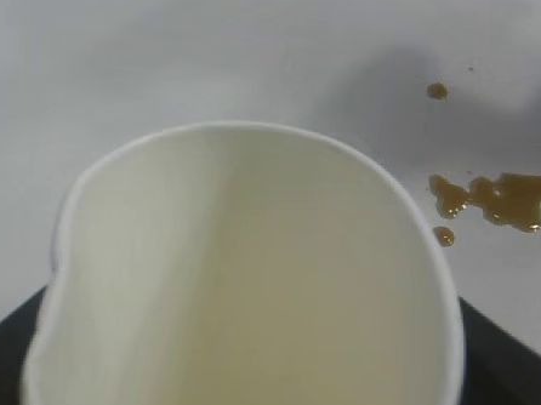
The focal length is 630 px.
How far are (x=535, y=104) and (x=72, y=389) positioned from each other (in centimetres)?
23.4

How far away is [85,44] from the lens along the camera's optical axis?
292 millimetres

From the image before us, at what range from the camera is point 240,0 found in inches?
12.19

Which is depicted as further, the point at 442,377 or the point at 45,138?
the point at 45,138

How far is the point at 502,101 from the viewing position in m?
0.276

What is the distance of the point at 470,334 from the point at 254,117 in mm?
185

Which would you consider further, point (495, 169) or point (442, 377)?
point (495, 169)

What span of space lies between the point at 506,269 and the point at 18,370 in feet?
0.617

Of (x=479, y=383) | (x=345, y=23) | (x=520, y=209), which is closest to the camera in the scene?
(x=479, y=383)

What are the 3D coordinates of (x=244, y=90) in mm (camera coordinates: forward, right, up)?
(278, -12, 50)

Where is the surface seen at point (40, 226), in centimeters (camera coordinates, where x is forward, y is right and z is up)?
(23.9, -8.8, -0.9)

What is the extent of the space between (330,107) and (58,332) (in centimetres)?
19.1

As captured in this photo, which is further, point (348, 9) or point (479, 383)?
point (348, 9)

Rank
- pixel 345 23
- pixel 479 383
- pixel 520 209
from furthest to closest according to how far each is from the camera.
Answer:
pixel 345 23 > pixel 520 209 > pixel 479 383

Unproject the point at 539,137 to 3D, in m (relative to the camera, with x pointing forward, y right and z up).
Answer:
(0.265, 0.112, 0.027)

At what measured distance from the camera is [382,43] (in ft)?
0.967

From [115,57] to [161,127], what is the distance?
49mm

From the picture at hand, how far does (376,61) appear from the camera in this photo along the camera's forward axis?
28.8 cm

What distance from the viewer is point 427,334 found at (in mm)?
108

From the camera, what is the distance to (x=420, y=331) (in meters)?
0.111

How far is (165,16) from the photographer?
30.3 cm

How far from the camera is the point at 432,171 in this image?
0.256 metres
